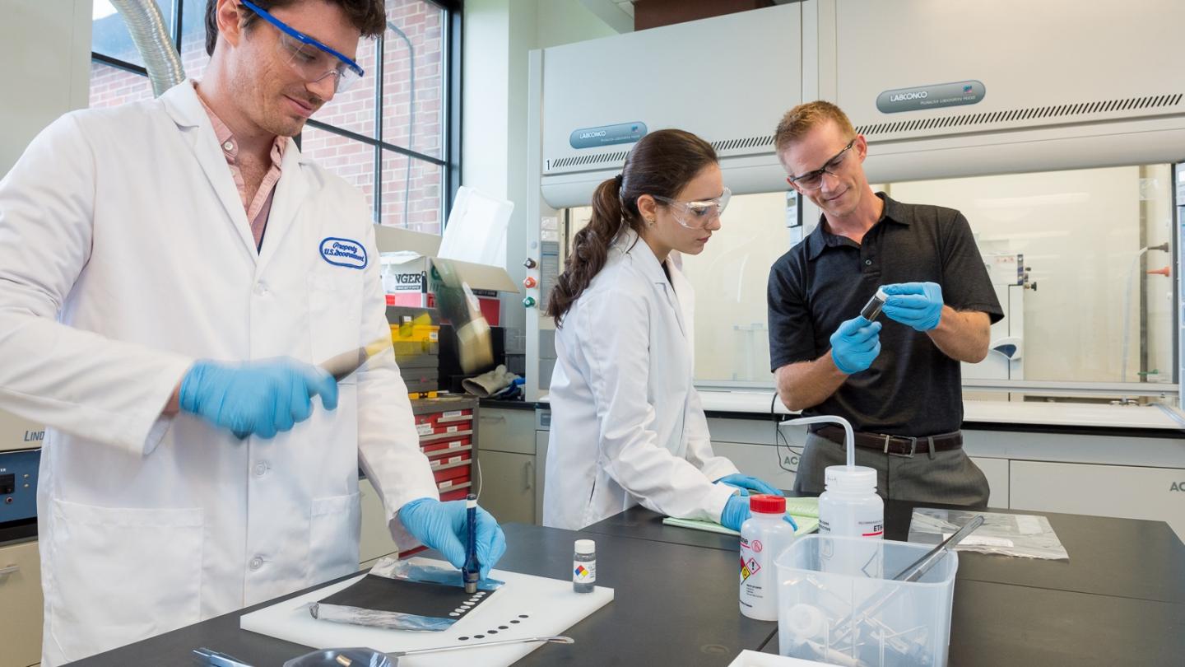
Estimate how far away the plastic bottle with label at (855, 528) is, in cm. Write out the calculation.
Endpoints: (851, 465), (850, 575)
True size ≈ 13.9 cm
Size in the image = √((851 − 850)² + (575 − 465)²) = 110 px
Focal length ≈ 760 px
Depth = focal length × true size ÷ size in the image = 760 × 13.9 ÷ 110 = 96.0 cm
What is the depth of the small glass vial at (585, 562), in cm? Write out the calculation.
Endpoints: (584, 539), (584, 593)
True size ≈ 6.8 cm
Size in the image = 593 − 539 = 54 px
Depth = focal length × true size ÷ size in the image = 760 × 6.8 ÷ 54 = 95.7 cm
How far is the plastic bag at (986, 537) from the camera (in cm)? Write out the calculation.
Endpoints: (910, 526), (1060, 540)
True size ≈ 26.0 cm
Size in the image = √((1060 − 910)² + (540 − 526)²) = 151 px
Depth = focal length × true size ÷ size in the image = 760 × 26.0 ÷ 151 = 130.9 cm
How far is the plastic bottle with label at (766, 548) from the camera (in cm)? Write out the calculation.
Endpoints: (777, 495), (750, 619)
True size ≈ 15.4 cm
Size in the image = √((777 − 750)² + (619 − 495)²) = 127 px
Depth = focal length × true size ÷ size in the image = 760 × 15.4 ÷ 127 = 92.2 cm
